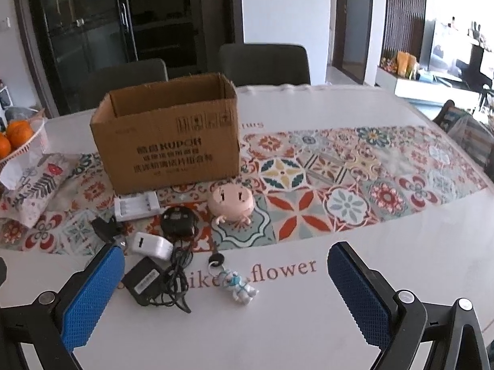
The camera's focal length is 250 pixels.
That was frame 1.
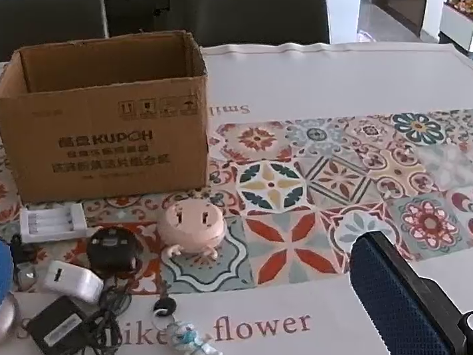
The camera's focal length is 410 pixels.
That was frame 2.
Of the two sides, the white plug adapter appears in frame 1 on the left.
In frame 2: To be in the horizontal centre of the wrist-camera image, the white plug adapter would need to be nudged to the right.
